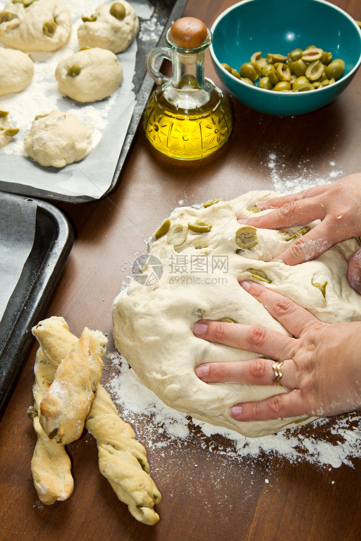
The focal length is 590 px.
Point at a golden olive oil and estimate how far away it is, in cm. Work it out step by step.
Pixel: (187, 126)
Endpoints: (144, 125), (230, 126)
Span in pixels = √((230 - 144)² + (126 - 125)²) = 86 px
Physical span ≈ 8.6 cm
Depth = focal length × physical span / span in pixels = 590 × 8.6 / 86 = 59.0 cm
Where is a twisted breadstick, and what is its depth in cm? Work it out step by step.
Pixel: (107, 430)
Endpoints: (48, 318), (154, 523)
Span in pixels = √((154 - 48)² + (523 - 318)²) = 231 px
Physical span ≈ 17.4 cm
Depth = focal length × physical span / span in pixels = 590 × 17.4 / 231 = 44.4 cm
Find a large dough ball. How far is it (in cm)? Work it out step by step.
Pixel: (89, 74)
Endpoints: (57, 80), (121, 68)
Span in pixels = √((121 - 57)² + (80 - 68)²) = 65 px
Physical span ≈ 7.1 cm
Depth = focal length × physical span / span in pixels = 590 × 7.1 / 65 = 64.4 cm
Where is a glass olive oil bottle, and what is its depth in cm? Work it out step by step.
Pixel: (185, 97)
Endpoints: (181, 18), (189, 159)
Span in pixels = √((189 - 181)² + (159 - 18)²) = 141 px
Physical span ≈ 13.7 cm
Depth = focal length × physical span / span in pixels = 590 × 13.7 / 141 = 57.3 cm
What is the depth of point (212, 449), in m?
0.461
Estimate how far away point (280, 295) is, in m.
0.473
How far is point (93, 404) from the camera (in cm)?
45.6
